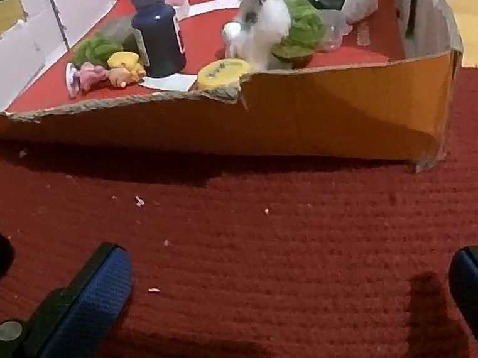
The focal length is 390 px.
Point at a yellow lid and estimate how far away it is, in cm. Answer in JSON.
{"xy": [222, 72], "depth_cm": 19.7}
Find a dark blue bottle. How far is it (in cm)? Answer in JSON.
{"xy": [156, 27], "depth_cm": 20.6}
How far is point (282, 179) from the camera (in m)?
0.162
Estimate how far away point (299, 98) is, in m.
0.127
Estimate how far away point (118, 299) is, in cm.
9.9
